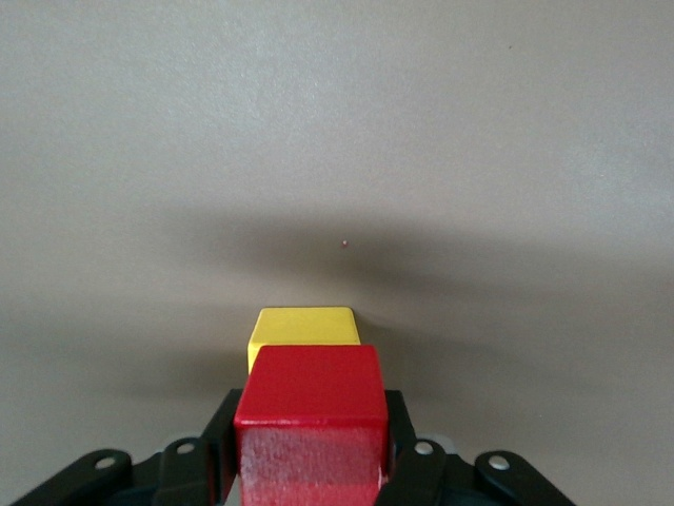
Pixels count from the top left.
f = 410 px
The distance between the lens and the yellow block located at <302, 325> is two hundred millimetres.
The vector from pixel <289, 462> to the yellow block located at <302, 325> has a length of seventy-seven millimetres.
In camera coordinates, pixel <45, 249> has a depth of two hundred eight millimetres.
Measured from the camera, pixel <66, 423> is two hundred thirty-one millimetres away.
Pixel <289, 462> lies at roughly one hundred thirty millimetres from the camera.
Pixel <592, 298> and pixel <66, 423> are three hundred ten millimetres apart.
